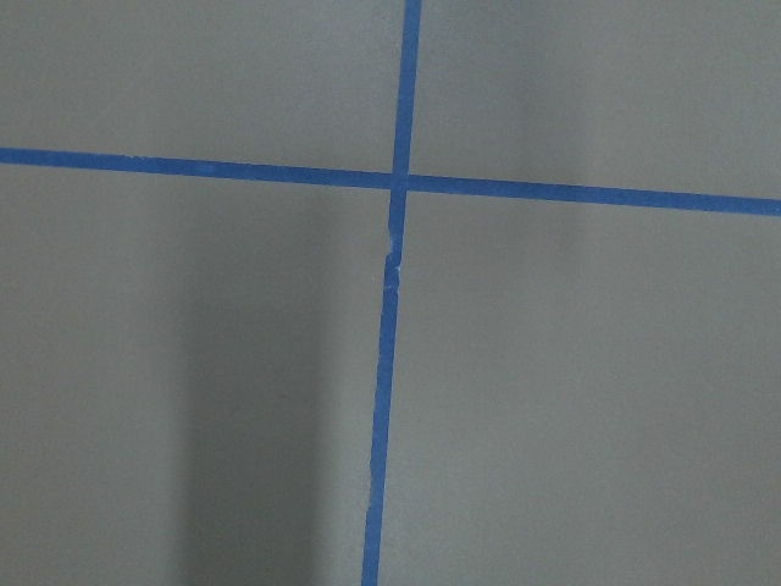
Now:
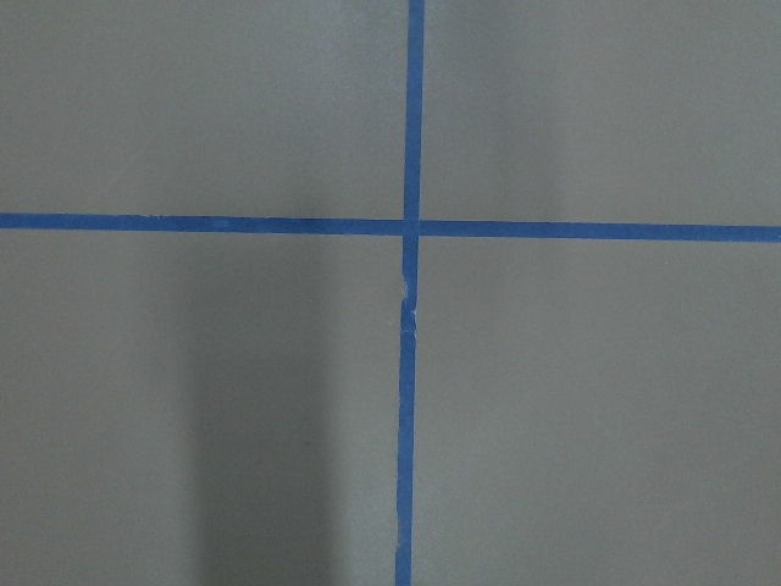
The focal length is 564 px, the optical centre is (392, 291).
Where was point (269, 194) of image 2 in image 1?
[256, 140]
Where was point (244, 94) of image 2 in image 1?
[236, 36]
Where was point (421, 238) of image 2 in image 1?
[409, 193]
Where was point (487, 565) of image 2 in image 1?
[459, 531]
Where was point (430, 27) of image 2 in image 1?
out of view
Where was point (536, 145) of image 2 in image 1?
[532, 104]
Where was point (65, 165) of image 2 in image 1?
[51, 100]
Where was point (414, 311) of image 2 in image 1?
[398, 268]
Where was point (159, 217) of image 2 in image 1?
[143, 158]
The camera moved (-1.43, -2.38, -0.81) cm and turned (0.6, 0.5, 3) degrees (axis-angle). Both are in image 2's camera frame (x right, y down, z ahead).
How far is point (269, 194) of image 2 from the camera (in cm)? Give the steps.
In image 1: (256, 140)
Lens distortion: small
With the camera's turn undone = (256, 140) rotated by (-0.6, -0.5, -3) degrees = (244, 153)
Parallax in y = 153 − 194 = -41 px
Pixels from centre = 153 − 291 = -138 px
Depth = (focal length × move down − pixels from centre × move ahead) / parallax = (564 × (-2.38) − (-138) × (-0.81)) / (-41) = (-1342.32 − 111.78) / (-41) = -1454.1 / (-41) = 35.5 cm
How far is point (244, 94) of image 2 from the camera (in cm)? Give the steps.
In image 1: (236, 36)
Lens distortion: small
With the camera's turn undone = (236, 36) rotated by (-0.6, -0.5, -3) degrees = (218, 51)
Parallax in y = 51 − 94 = -43 px
Pixels from centre = 51 − 291 = -240 px
Depth = (focal length × move down − pixels from centre × move ahead) / parallax = (564 × (-2.38) − (-240) × (-0.81)) / (-43) = (-1342.32 − 194.4) / (-43) = -1536.72 / (-43) = 35.7 cm
